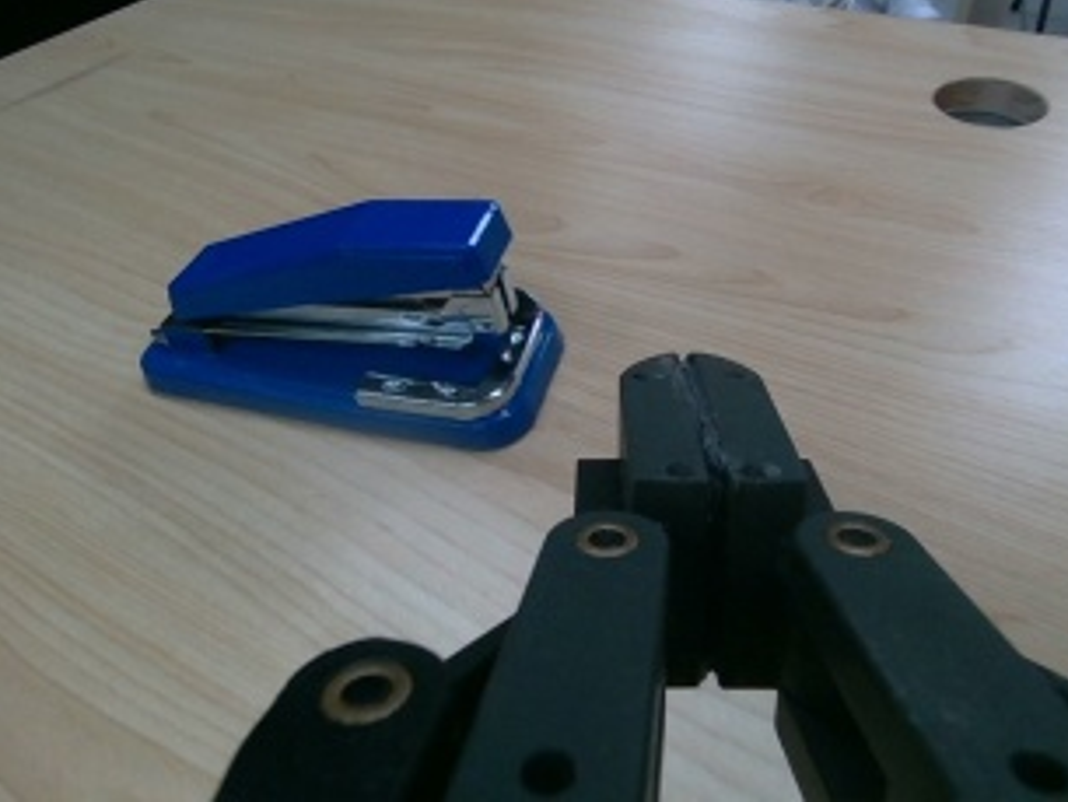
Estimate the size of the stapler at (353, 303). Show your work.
Real span ≈ 12.1 cm
Edges: (181, 274), (561, 338)
Apparent span = sqrt((561 - 181)^2 + (338 - 274)^2) = 385 px
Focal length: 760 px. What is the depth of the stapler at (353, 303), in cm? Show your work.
Distance from the camera = focal length * real span / apparent span = 760 * 12.1 / 385 = 23.9 cm
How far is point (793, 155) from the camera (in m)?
0.33
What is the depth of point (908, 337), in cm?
24.6
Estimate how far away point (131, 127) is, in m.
0.39
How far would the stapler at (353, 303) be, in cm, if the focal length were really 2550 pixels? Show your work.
Distance from the camera = focal length * real span / apparent span = 2550 * 12.1 / 385 = 80.1 cm
